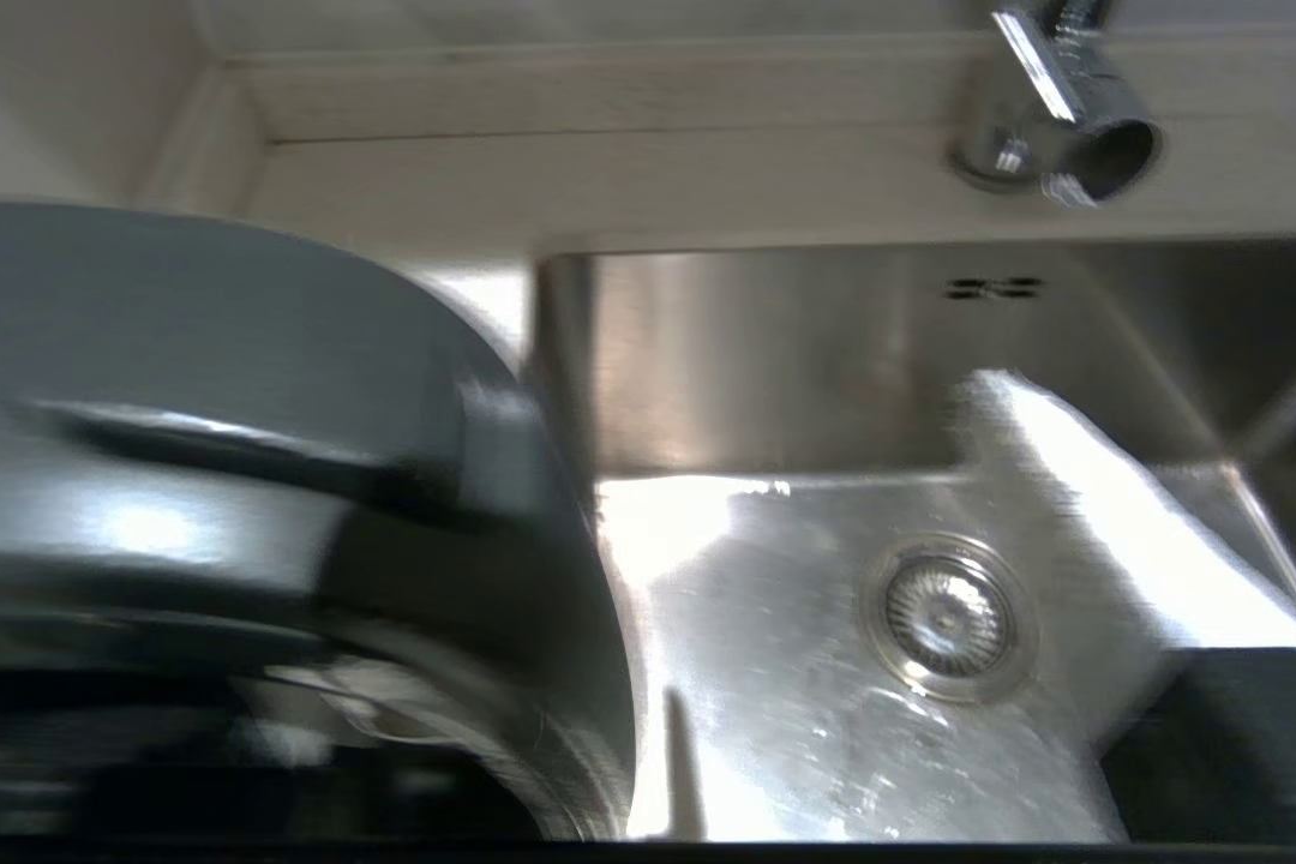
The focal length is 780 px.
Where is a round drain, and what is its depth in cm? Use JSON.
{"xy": [948, 625], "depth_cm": 49.1}
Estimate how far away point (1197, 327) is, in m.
0.43
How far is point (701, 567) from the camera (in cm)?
51.7
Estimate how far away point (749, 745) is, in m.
0.46
